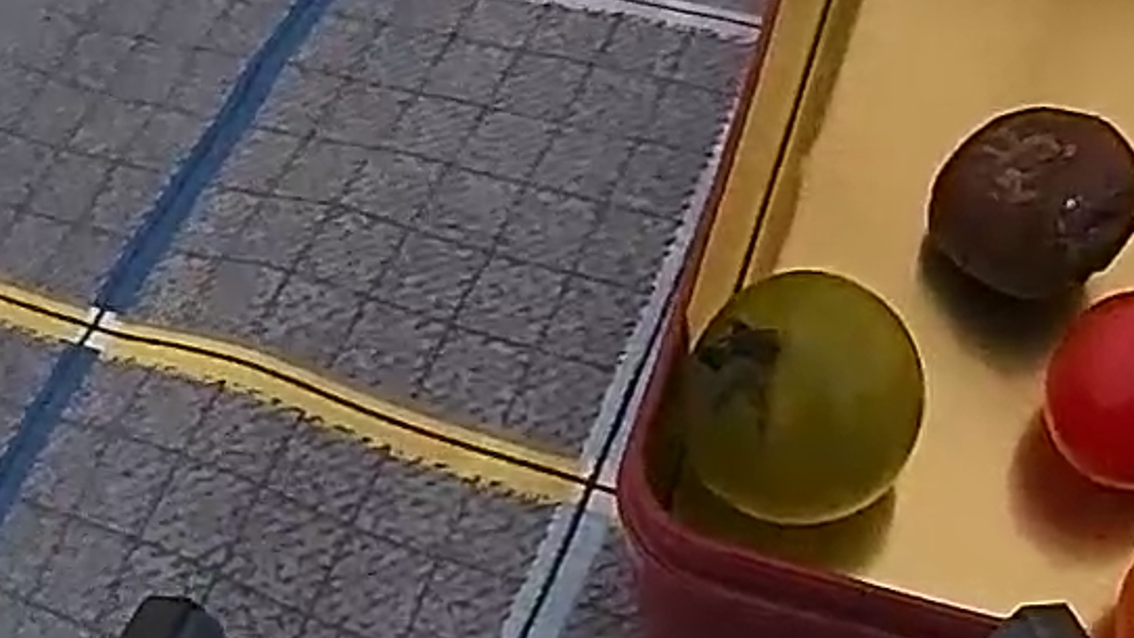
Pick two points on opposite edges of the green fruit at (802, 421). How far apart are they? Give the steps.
Actual span ≈ 3.6 cm
Endpoints: (802, 270), (802, 523)
Span in pixels = 523 − 270 = 253 px
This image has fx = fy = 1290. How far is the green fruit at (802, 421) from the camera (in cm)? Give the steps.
Distance from the camera = focal length × actual span / span in pixels = 1290 × 3.6 / 253 = 18.4 cm
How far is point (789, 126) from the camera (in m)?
0.239
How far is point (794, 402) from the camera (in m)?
0.176
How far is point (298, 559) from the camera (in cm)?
20.3
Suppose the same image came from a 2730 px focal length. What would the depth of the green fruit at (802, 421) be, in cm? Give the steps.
Distance from the camera = focal length × actual span / span in pixels = 2730 × 3.6 / 253 = 38.8 cm
